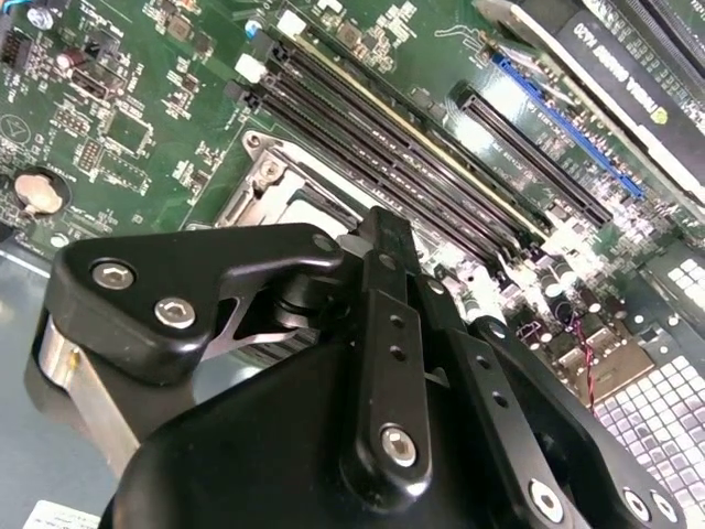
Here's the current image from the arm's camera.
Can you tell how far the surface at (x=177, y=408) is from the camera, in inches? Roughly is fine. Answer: 3 in
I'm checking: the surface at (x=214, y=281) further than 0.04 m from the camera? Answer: yes
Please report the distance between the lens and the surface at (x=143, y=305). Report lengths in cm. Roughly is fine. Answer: 7 cm
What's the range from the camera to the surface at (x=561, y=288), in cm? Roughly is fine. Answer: 22 cm
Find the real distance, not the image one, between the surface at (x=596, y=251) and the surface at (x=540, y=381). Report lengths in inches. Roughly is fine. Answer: 6 in
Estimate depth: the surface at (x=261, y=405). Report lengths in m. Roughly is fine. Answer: 0.07 m
